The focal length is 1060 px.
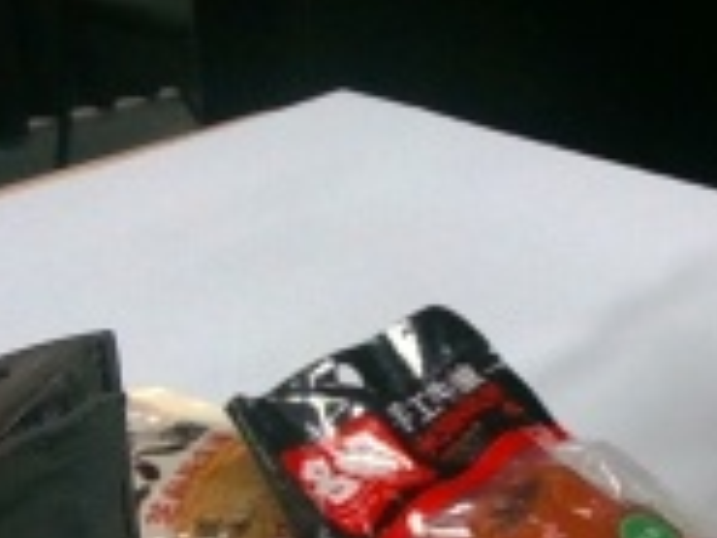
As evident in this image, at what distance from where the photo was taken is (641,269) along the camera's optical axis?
0.498m

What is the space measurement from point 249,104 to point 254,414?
1.446 m

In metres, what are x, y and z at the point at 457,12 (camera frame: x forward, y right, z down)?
(1.463, 0.140, -0.349)

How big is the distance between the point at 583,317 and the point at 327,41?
4.049 feet

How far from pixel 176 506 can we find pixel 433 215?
0.912 feet

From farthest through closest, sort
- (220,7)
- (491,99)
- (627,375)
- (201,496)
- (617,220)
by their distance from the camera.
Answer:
(220,7) → (491,99) → (617,220) → (627,375) → (201,496)

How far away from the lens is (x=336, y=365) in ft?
1.082

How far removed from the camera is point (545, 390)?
0.398 metres

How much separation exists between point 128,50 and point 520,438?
2.564m

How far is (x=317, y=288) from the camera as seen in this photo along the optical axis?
477mm

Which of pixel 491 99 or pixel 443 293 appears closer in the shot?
pixel 443 293

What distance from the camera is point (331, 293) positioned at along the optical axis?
473mm

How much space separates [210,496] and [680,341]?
21.7 cm

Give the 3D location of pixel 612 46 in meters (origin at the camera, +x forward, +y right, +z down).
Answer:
(1.315, 0.322, -0.281)

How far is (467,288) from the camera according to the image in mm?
477

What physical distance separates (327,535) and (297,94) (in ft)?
4.760

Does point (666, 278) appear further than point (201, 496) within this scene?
Yes

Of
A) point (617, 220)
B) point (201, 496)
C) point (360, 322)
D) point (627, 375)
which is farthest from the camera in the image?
point (617, 220)

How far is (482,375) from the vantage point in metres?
0.351

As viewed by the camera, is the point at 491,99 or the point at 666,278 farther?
the point at 491,99

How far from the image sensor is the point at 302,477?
293 mm

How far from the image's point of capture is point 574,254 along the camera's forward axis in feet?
1.672

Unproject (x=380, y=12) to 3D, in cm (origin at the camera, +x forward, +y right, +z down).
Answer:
(154.8, 3.8, -36.4)
